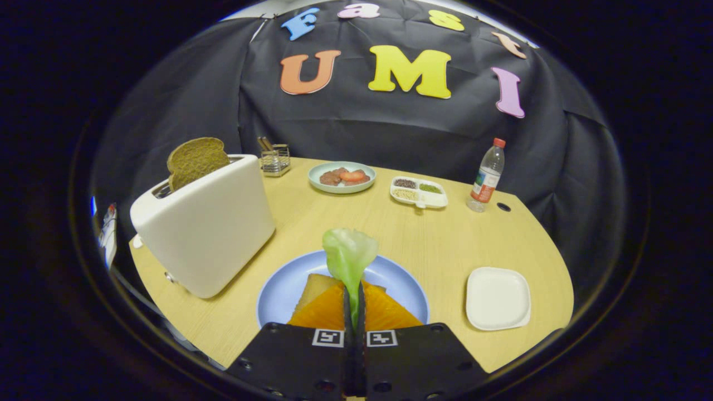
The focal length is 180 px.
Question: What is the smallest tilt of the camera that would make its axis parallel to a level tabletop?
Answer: 32 deg

